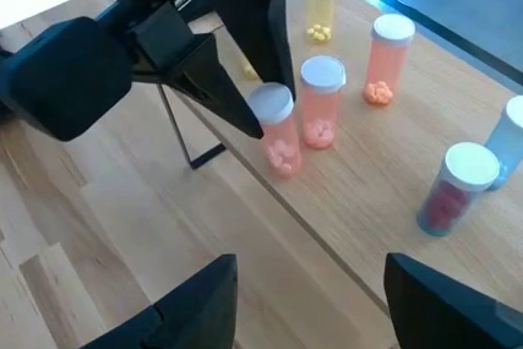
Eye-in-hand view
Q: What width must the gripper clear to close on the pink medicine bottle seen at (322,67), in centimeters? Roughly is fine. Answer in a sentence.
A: The span of the pink medicine bottle seen at (322,67) from edge to edge is 2cm.
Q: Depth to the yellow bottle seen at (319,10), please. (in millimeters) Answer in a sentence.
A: The camera sees the yellow bottle seen at (319,10) at a depth of 321mm.
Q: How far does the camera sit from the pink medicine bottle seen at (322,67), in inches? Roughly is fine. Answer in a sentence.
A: The depth of the pink medicine bottle seen at (322,67) is 9in.
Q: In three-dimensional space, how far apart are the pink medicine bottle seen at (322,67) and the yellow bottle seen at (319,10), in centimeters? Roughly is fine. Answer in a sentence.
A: The distance separating the pink medicine bottle seen at (322,67) and the yellow bottle seen at (319,10) is roughly 11cm.
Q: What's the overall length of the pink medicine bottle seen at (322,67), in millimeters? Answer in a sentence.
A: The maximum extent of the pink medicine bottle seen at (322,67) is roughly 63mm.
